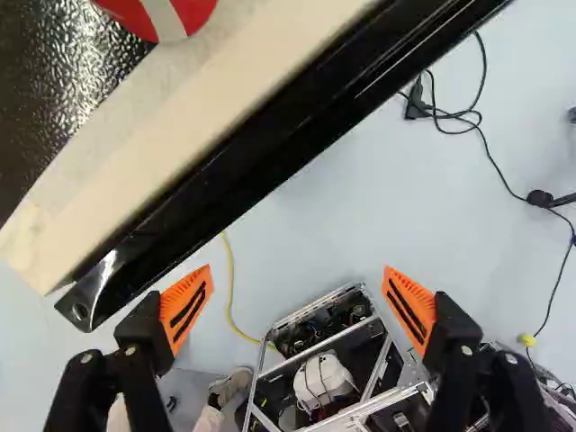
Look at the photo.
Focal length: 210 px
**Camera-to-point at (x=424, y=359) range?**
4.8 inches.

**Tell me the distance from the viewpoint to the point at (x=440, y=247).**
39.1 inches.

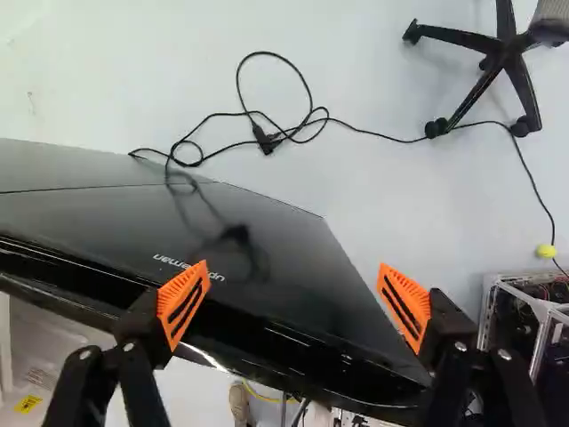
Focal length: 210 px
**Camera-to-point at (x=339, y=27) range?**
32.1 inches.

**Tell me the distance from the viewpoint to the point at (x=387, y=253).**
38.3 inches.

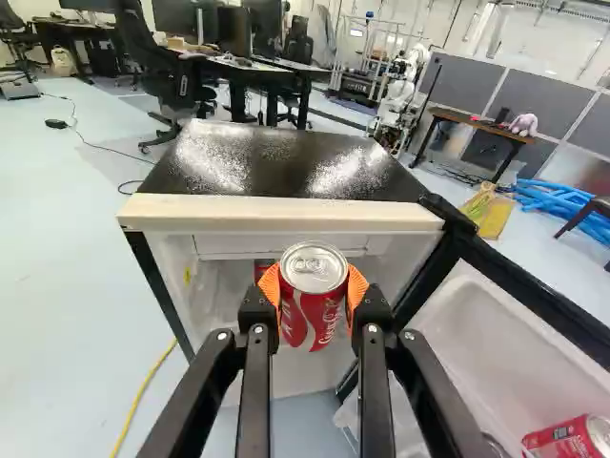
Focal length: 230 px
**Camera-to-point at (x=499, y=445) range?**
11.6 inches.

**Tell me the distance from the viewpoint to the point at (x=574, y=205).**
89.2 inches.

